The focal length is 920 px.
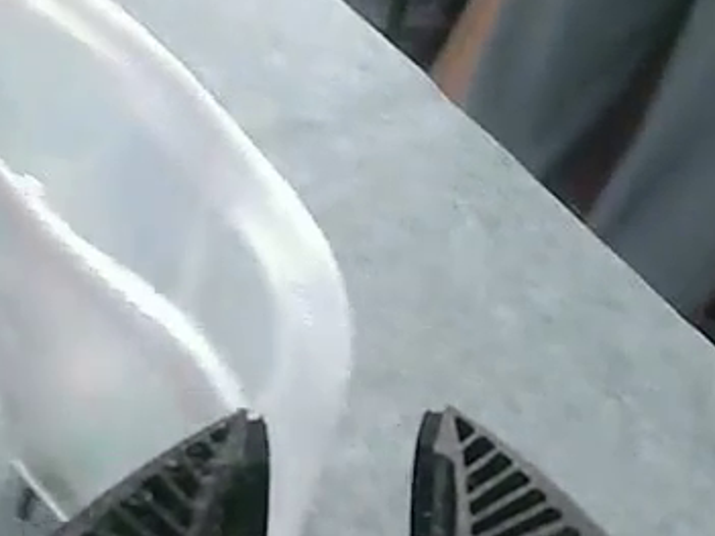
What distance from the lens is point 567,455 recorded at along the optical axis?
41.9 cm

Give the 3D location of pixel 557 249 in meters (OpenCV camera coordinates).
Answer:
(0.110, -0.010, 0.511)

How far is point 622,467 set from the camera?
0.425m

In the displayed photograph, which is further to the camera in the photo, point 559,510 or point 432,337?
point 432,337

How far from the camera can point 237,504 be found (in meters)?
0.119

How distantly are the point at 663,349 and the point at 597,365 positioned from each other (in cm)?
4.8

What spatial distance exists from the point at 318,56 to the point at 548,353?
22.6cm

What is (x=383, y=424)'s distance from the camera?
0.394 meters

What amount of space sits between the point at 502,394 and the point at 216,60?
0.242m

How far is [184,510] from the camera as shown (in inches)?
4.28

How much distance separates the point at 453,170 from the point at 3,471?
0.972ft

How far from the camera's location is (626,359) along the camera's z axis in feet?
1.549

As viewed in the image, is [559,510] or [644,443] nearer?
[559,510]

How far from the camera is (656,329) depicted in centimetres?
49.6

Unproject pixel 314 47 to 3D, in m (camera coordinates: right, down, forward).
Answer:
(-0.026, -0.132, 0.555)

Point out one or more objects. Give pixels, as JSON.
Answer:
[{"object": "pouch", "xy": [168, 215]}]

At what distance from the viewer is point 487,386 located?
0.428m

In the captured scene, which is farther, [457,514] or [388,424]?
[388,424]
